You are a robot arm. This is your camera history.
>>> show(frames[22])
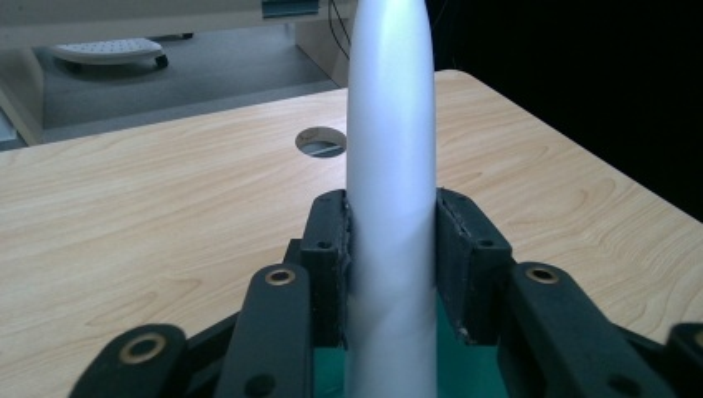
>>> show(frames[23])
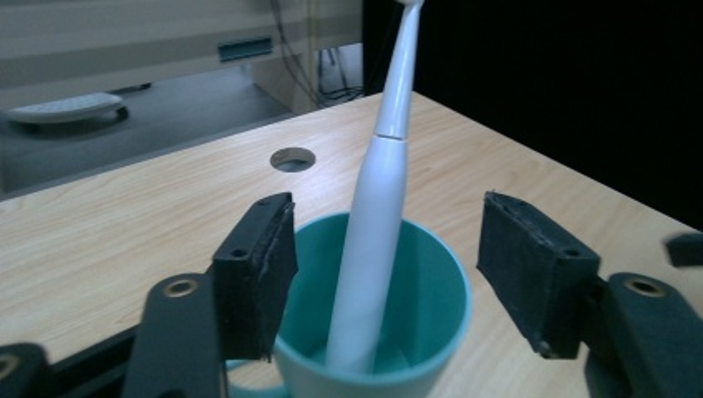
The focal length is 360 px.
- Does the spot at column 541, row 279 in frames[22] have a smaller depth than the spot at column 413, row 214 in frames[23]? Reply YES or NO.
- YES.
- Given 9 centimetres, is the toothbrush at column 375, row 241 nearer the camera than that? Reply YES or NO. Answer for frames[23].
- NO.
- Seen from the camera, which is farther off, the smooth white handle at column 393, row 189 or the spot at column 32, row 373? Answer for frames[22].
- The spot at column 32, row 373.
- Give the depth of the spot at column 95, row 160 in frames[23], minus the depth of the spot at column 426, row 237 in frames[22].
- 124.2 centimetres.
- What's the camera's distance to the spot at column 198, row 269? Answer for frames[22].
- 23.0 centimetres.
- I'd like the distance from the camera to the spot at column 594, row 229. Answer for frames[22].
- 28.7 centimetres.
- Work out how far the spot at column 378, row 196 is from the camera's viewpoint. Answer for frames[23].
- 14.8 centimetres.
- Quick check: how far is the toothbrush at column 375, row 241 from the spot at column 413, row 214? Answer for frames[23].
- 18.8 centimetres.
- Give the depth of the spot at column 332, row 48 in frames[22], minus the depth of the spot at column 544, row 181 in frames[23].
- 118.5 centimetres.
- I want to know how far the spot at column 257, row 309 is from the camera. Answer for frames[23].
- 7.2 centimetres.
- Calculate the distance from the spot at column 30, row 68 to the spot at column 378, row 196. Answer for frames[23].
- 128.5 centimetres.
